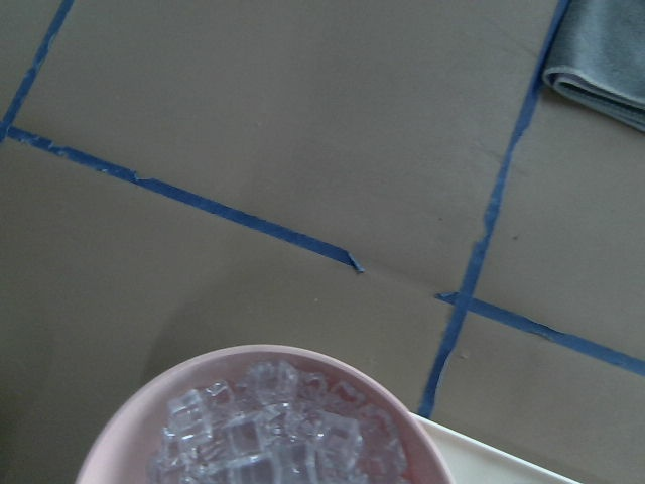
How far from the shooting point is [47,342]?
0.357 meters

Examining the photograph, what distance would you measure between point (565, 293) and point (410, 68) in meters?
0.210

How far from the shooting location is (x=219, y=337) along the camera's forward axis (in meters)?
0.348

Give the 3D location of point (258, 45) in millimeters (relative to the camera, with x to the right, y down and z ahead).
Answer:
(-55, -163, 390)

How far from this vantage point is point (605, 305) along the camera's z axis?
1.094 ft

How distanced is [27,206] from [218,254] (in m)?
0.165

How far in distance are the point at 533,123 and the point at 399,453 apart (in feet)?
0.856

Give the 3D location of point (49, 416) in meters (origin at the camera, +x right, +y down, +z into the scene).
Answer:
(-0.204, 0.132, 0.346)

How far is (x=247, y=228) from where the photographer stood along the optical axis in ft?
1.189

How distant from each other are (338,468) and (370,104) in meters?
0.264

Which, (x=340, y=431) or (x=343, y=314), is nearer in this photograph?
(x=340, y=431)

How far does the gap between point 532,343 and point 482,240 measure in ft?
0.266

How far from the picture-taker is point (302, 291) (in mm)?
350

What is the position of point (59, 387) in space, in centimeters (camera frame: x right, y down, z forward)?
(-19.9, 11.1, 35.0)

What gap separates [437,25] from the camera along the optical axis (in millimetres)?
382

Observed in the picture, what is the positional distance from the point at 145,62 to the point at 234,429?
1.000ft

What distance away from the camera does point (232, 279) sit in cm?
35.6

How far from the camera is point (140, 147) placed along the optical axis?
0.381m

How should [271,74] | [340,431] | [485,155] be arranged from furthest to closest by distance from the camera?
[271,74] → [485,155] → [340,431]

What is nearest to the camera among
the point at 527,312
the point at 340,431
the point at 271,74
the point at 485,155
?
the point at 340,431

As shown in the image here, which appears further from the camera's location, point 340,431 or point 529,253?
point 529,253

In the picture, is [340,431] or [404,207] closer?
[340,431]

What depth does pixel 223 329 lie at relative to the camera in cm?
34.9
